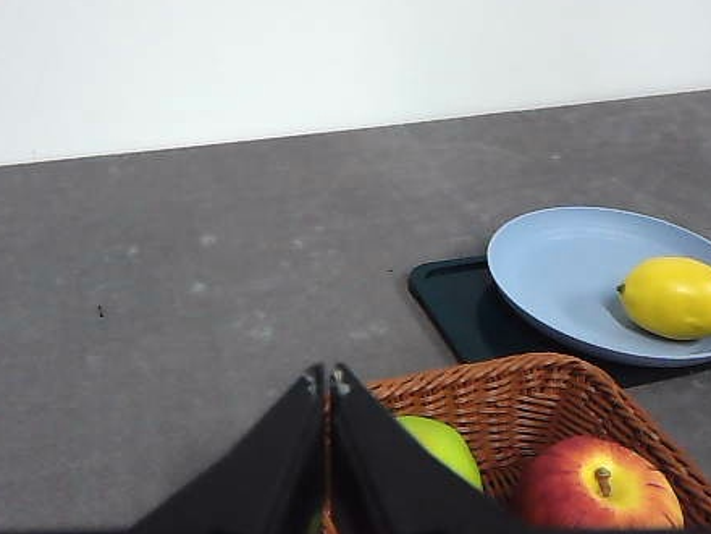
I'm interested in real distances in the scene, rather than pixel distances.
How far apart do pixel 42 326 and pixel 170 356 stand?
107 mm

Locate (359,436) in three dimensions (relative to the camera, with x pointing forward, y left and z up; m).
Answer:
(0.102, -0.001, -0.023)

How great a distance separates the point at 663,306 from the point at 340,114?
458 millimetres

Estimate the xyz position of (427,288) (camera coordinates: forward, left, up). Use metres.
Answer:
(0.599, -0.058, -0.018)

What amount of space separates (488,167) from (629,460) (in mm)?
480

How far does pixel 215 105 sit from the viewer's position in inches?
31.84

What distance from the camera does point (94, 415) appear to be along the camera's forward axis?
1.567ft

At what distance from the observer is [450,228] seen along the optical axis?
2.267ft

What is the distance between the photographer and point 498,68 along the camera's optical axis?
2.941ft

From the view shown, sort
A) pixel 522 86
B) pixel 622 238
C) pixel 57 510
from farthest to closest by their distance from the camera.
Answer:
pixel 522 86 > pixel 622 238 > pixel 57 510

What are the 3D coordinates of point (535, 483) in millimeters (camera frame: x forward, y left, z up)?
(358, -86, -103)

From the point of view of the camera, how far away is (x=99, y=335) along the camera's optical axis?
0.54m

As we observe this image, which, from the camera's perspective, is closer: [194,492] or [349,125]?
[194,492]

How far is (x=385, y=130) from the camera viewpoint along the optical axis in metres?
0.88

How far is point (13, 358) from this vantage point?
51.8cm

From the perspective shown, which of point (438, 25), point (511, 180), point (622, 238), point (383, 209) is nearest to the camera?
point (622, 238)

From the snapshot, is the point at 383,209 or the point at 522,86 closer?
the point at 383,209

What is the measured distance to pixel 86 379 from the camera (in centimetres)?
50.4

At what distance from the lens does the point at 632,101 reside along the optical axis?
973 millimetres

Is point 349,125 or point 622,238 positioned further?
point 349,125

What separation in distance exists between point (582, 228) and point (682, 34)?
1.477 ft

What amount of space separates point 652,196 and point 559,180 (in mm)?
90

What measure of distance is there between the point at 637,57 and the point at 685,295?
0.53 m
